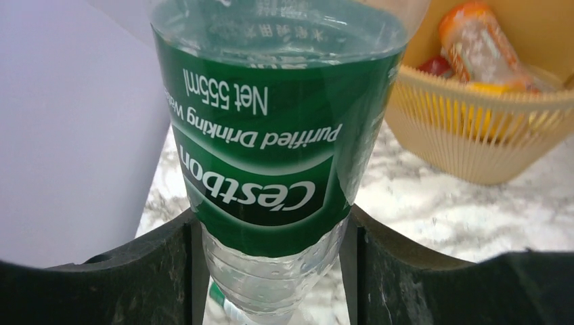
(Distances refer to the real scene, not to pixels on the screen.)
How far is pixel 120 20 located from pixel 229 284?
770 mm

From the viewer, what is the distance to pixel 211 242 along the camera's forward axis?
0.108 m

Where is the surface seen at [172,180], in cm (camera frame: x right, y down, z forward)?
(-28.1, 3.8, 70.8)

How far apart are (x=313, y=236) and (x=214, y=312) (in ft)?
1.767

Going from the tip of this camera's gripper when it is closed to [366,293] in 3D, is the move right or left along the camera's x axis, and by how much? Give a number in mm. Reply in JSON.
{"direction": "right", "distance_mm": 31}

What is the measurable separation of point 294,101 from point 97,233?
77.2cm

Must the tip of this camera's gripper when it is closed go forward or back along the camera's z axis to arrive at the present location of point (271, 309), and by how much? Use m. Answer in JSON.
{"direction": "back", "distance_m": 0.019}

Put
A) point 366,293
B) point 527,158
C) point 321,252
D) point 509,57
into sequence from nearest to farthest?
1. point 366,293
2. point 321,252
3. point 527,158
4. point 509,57

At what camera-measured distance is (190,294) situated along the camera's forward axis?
10.3 cm

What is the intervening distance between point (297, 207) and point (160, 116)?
0.814m

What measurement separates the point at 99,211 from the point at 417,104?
0.715m

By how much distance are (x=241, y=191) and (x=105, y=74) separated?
0.749 meters

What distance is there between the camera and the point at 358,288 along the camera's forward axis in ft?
0.334

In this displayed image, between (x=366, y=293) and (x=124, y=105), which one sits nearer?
(x=366, y=293)

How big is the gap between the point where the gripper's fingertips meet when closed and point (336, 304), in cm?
37.8

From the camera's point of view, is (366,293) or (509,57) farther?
(509,57)

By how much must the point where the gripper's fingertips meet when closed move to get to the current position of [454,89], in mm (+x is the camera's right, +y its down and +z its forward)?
(111, -65, 34)

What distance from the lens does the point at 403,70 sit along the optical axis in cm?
20.2

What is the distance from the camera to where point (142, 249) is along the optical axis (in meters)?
0.082

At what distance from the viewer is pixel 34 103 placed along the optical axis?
0.561 meters

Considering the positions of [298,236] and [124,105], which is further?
[124,105]

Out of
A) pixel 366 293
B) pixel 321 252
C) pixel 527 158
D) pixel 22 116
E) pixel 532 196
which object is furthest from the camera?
pixel 22 116

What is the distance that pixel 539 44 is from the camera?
395 millimetres

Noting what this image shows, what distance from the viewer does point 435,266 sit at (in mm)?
61

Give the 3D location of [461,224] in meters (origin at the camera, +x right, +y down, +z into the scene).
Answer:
(0.245, 0.085, 0.415)

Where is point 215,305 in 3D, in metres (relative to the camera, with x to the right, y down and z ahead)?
(-0.140, 0.268, 0.553)

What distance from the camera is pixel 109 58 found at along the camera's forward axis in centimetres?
67.9
